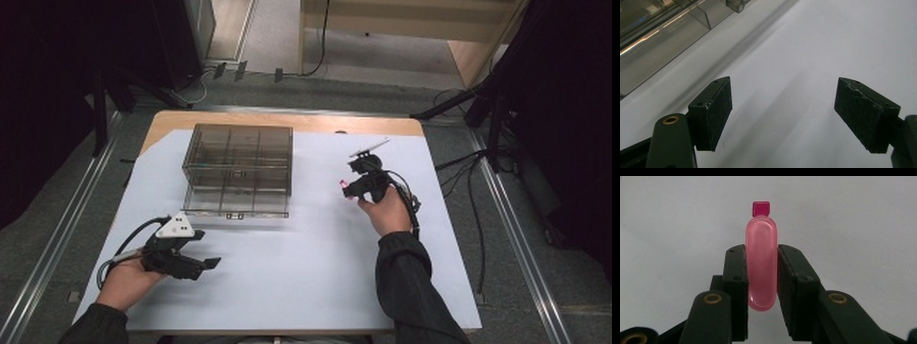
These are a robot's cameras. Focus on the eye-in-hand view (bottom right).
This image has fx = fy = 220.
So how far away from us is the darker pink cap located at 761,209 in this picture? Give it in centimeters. about 9.5 centimeters
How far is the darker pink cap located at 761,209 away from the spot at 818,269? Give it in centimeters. about 6.8 centimeters
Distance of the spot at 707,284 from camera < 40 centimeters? yes
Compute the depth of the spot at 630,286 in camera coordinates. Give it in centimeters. about 14.7 centimeters
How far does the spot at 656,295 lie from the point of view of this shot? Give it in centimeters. about 14.6 centimeters
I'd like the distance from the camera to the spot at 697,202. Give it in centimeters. about 15.3 centimeters
